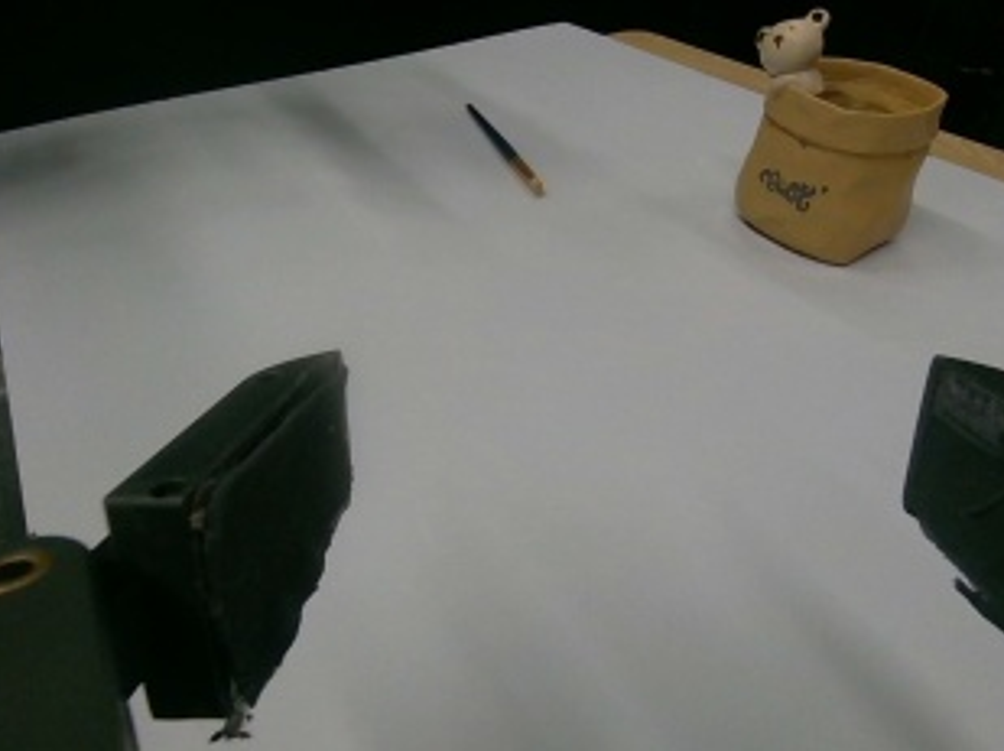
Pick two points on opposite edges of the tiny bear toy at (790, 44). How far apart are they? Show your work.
True span ≈ 2.9 cm
Opposite edges: (787, 87), (793, 19)
Apparent span = √((793 - 787)² + (87 - 19)²) = 68 px
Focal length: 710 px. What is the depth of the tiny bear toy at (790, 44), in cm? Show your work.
Depth = focal length × true span / apparent span = 710 × 2.9 / 68 = 30.3 cm
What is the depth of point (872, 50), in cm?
155.7
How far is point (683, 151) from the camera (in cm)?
45.6
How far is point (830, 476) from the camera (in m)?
0.244
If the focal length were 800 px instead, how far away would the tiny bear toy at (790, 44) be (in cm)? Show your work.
Depth = focal length × true span / apparent span = 800 × 2.9 / 68 = 34.1 cm
